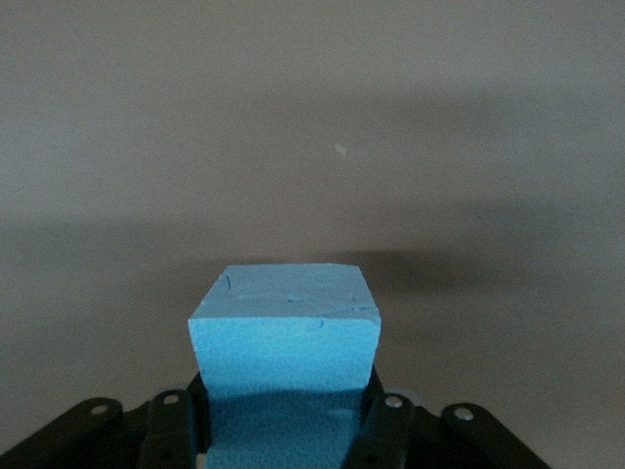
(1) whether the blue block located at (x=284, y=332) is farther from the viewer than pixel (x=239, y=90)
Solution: no
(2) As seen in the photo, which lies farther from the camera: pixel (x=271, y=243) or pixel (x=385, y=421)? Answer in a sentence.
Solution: When pixel (x=271, y=243) and pixel (x=385, y=421) are compared by camera distance, the farther is pixel (x=271, y=243).
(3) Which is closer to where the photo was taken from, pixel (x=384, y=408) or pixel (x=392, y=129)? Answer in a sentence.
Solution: Out of pixel (x=384, y=408) and pixel (x=392, y=129), closest to the camera is pixel (x=384, y=408).
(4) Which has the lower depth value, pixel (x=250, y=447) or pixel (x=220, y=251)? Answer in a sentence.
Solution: Comparing how far pixel (x=250, y=447) and pixel (x=220, y=251) are from the camera, the nearer is pixel (x=250, y=447).
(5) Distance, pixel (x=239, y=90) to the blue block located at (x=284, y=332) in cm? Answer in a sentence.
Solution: The vector from pixel (x=239, y=90) to the blue block located at (x=284, y=332) has a length of 18.7 cm.
